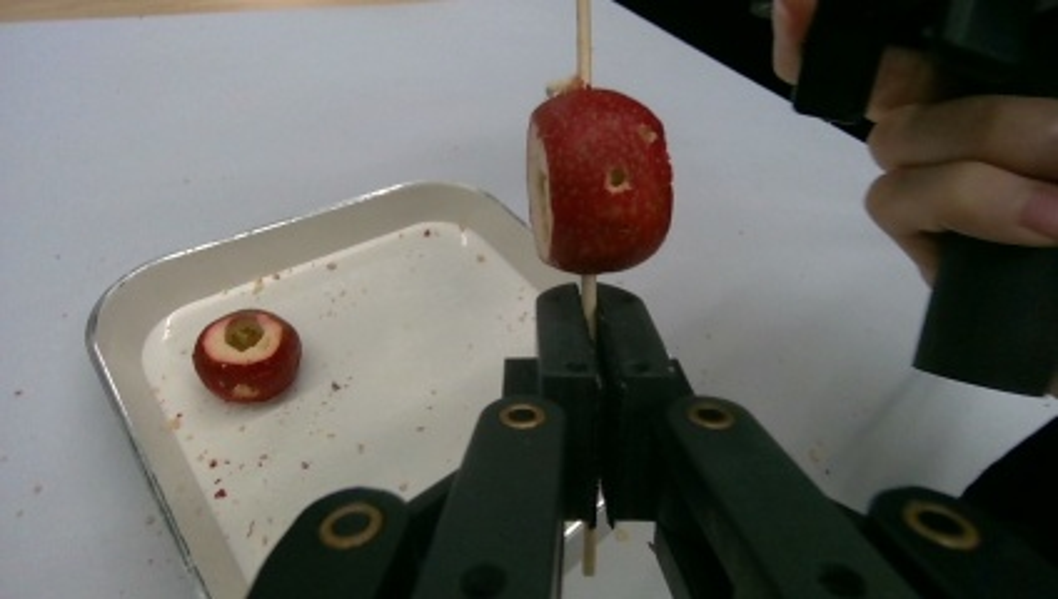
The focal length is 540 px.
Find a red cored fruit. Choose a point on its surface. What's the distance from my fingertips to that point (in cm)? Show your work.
Where the fingertips would meet: pixel (578, 330), depth ~ 11.2 cm
Red cored fruit: pixel (248, 345), depth ~ 16.4 cm
Forward = object depth - fingertip depth = 16.4 - 11.2 = 5.2 cm
Right of the fingertips ~ -9.6 cm
Down from the fingertips ~ 0.8 cm
Straight-line distance = sqrt(forward**2 + right**2 + down**2) = sqrt(5.2**2 + (-9.6)**2 + 0.8**2) = 10.9 cm
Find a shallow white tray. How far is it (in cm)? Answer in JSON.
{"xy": [402, 275], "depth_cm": 21.7}
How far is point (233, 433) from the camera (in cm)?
15.9
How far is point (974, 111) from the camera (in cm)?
10.6
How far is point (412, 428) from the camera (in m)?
0.171
